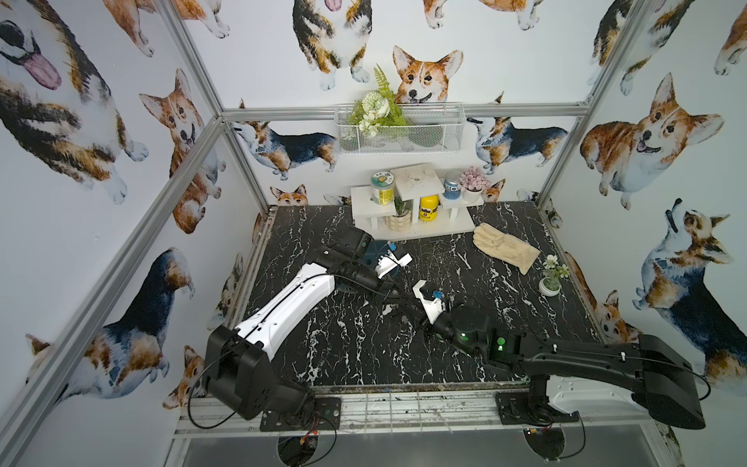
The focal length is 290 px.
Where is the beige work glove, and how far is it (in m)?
(514, 251), 1.084 m
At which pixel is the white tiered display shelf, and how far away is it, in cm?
(417, 208), 109.8 cm
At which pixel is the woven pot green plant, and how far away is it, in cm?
(401, 221), 108.1 cm
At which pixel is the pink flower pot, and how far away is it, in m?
(472, 183), 0.946 m
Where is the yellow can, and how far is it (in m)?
(429, 204), 1.095 m
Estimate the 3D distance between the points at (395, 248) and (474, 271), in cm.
46.3
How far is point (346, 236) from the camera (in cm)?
65.0
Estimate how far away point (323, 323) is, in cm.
91.3
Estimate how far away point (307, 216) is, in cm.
121.0
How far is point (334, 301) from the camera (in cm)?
96.0
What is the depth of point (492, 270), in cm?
103.4
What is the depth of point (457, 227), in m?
1.155
